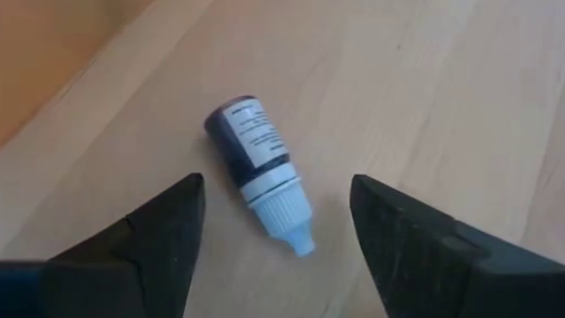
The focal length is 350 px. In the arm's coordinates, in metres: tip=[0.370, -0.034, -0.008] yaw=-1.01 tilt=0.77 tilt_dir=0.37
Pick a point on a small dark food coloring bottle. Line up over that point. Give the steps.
Small dark food coloring bottle: pixel (259, 167)
Spot straight below the gripper: (277, 200)
Error right in the picture ≈ -0.009 m
Error up in the picture ≈ 0.007 m
Picture right, in the arm's axes = (cos(yaw), sin(yaw)) = (cos(-1.01), sin(-1.01)) = (0.532, -0.847)
Picture up, in the arm's axes = (-sin(yaw), cos(yaw)) = (0.847, 0.532)
Move = error right × picture right + error up × picture up = -0.009 × (0.532, -0.847) + 0.007 × (0.847, 0.532) = (0.001, 0.011) m
Target = tip + move = (0.370, -0.034) + (0.001, 0.011) = (0.371, -0.023) m
Distance to move = √(0.001² + 0.011²) = 0.011 m
Lined up before moving (within 0.02 m)? 0.011 < 0.02, so yes
